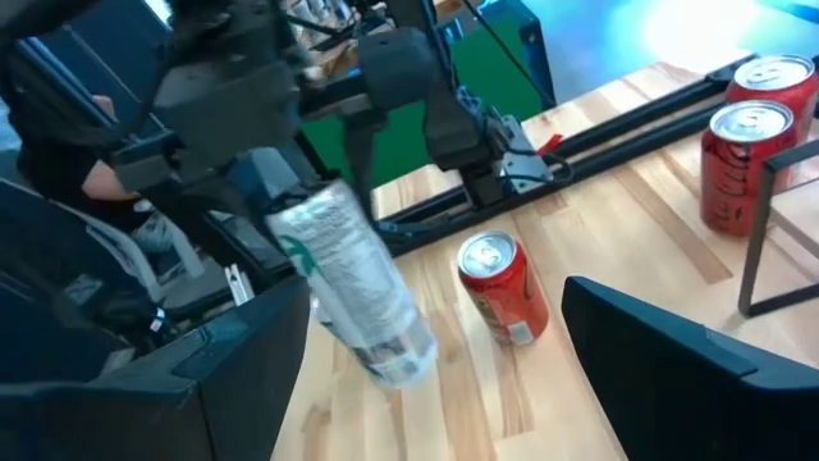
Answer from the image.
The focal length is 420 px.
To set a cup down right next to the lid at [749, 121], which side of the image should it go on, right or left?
Right.
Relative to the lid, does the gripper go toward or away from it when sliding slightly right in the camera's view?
Toward.
